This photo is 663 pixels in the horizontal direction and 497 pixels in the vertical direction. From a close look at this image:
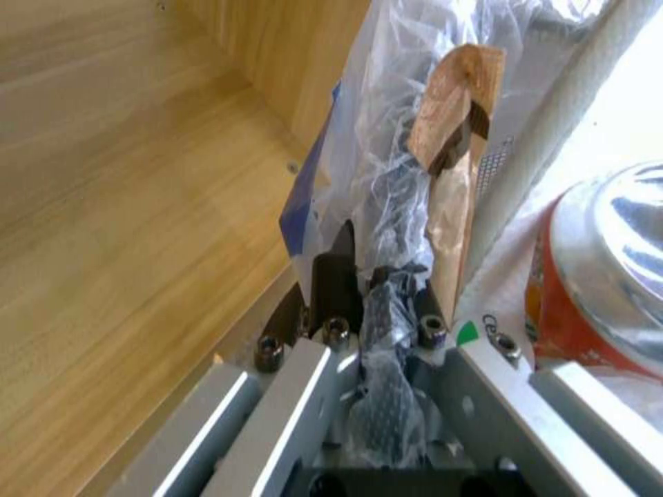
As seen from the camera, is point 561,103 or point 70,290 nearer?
point 561,103

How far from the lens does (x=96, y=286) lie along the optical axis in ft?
0.92

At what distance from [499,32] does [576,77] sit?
32 millimetres

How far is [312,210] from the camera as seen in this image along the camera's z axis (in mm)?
167

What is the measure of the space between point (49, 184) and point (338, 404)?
340 millimetres

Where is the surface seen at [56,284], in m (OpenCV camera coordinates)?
(-0.224, 0.020, 0.272)

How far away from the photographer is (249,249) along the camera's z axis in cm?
34.5

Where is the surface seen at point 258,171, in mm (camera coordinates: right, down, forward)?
(-84, -69, 392)

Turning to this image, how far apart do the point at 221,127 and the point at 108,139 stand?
11.7 centimetres

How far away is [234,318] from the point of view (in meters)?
0.31

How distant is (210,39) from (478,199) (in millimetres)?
448

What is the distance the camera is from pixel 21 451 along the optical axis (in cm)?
22.3

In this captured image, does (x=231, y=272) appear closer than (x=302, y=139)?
Yes

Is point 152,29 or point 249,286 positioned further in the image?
point 152,29

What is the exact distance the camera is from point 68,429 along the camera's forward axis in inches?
9.28

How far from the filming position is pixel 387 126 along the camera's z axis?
0.13 metres

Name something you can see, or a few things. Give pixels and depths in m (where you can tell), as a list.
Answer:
- wooden stick (453, 180): 0.115 m
- can (608, 276)

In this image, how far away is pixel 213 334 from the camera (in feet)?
0.98
